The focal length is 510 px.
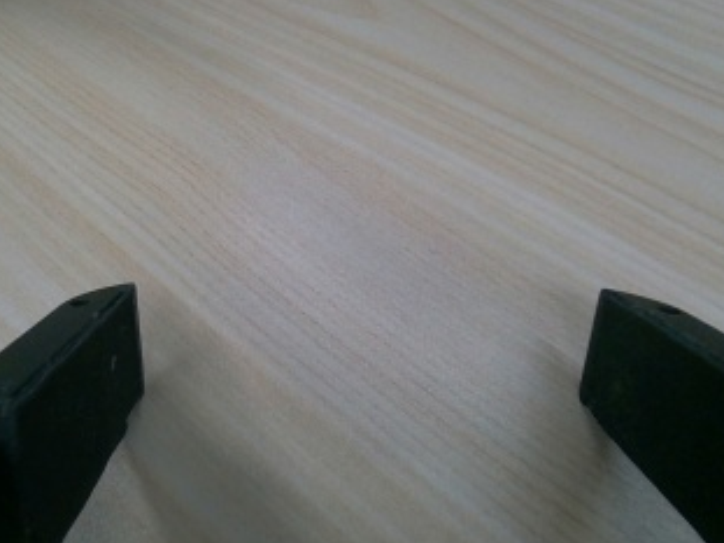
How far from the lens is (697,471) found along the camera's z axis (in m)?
0.07

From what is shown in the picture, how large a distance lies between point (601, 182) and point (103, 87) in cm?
13.3

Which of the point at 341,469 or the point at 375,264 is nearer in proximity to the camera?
the point at 341,469

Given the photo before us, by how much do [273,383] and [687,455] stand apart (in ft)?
0.22

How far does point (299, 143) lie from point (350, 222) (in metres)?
0.03

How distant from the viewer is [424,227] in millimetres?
120

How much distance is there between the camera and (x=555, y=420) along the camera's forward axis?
101mm

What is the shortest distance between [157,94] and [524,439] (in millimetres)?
122

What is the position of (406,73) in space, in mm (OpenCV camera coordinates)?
(12, -56, 144)

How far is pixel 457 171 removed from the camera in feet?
0.42

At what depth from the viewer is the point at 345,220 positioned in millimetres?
119

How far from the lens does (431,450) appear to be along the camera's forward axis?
0.10 meters

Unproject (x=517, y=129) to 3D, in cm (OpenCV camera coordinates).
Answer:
(4.0, -3.7, 13.7)

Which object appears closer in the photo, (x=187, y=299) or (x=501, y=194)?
(x=187, y=299)

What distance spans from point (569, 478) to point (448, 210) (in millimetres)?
61

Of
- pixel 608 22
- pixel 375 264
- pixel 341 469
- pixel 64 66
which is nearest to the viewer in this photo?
pixel 341 469

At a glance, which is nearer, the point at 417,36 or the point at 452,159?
the point at 452,159

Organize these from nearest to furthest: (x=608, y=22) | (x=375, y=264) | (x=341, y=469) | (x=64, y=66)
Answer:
(x=341, y=469), (x=375, y=264), (x=64, y=66), (x=608, y=22)

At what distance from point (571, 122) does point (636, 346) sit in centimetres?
8.0

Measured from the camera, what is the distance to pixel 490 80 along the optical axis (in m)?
0.14

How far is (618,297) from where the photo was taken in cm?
8.3

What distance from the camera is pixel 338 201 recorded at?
121mm

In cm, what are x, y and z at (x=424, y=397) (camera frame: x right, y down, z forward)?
(1.2, 2.5, 10.1)
